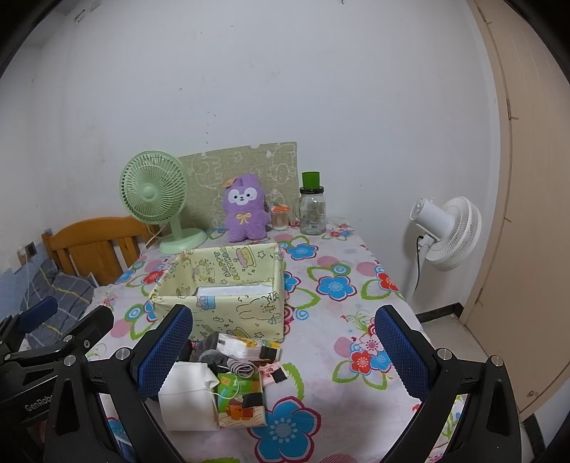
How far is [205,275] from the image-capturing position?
1.386ft

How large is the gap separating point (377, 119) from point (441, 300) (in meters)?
1.073

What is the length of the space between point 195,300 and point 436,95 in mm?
1054

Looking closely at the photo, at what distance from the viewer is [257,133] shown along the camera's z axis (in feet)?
2.163

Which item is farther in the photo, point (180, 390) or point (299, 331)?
point (299, 331)

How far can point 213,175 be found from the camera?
2.339 ft

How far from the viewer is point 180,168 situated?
514 millimetres

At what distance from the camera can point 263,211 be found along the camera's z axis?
669mm

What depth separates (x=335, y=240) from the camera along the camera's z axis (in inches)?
24.18

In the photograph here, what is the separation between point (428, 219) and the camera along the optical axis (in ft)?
2.032

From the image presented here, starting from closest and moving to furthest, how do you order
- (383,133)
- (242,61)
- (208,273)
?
(208,273)
(242,61)
(383,133)

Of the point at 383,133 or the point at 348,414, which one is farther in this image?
the point at 383,133

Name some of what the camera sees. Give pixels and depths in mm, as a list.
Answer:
- green printed packet [241,401]: 199 mm
- white floor fan [447,232]: 605 mm
- white tissue pack [246,347]: 228 mm

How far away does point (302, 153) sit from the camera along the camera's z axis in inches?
27.34

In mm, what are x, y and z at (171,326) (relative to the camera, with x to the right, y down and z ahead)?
(-50, 36, 84)

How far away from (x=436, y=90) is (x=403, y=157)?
0.373m

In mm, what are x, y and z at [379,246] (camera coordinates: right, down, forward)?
(401, 11, 849)

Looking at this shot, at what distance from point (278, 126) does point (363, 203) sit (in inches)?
16.30
